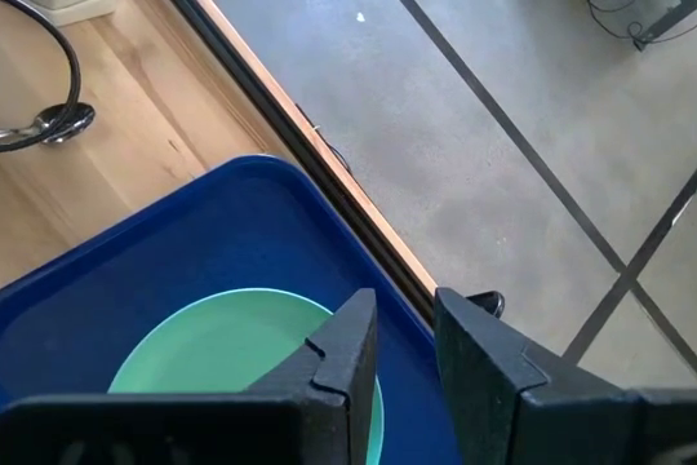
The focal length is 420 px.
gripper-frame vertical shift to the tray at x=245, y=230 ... down by 10.4 cm
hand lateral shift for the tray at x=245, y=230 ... left by 14.7 cm
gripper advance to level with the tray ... 33.8 cm
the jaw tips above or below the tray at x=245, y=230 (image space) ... below
